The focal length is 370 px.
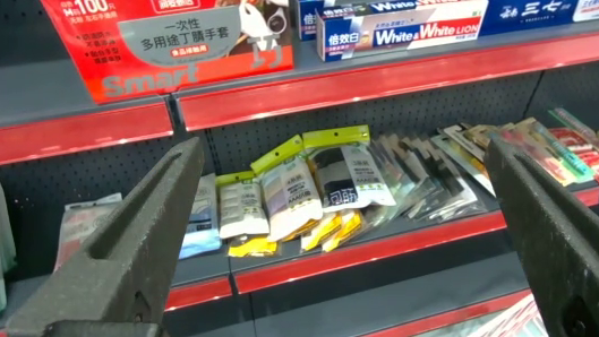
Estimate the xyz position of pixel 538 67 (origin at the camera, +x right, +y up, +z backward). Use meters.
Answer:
(0.340, 0.145, -0.520)

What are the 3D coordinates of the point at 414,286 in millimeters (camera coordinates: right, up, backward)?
(331, -342, -1071)

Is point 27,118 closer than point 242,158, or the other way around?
point 27,118

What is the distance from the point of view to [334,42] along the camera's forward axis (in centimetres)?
46.5

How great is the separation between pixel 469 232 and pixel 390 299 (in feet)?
1.22

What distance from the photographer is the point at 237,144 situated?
87.2cm

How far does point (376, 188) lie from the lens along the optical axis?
743mm

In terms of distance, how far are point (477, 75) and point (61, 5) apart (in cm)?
49.0

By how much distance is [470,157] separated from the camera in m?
0.89

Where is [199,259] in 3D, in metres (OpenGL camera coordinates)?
(-0.202, -0.184, -0.761)

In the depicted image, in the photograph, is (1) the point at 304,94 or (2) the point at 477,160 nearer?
(1) the point at 304,94

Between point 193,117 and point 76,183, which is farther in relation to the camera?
point 76,183

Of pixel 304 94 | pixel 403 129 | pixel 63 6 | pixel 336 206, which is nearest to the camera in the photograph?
pixel 63 6

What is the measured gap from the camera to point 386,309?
103.5cm

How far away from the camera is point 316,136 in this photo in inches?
34.06

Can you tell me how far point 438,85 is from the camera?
0.49 m

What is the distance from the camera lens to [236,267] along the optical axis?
29.44 inches

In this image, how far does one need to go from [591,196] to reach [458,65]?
0.60 meters

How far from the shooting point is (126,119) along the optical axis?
1.439ft

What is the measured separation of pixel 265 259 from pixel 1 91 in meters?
0.50

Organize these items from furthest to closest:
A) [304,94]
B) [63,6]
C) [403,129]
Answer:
1. [403,129]
2. [304,94]
3. [63,6]

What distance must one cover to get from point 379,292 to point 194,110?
83.4 cm

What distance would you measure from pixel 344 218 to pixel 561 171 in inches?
21.21
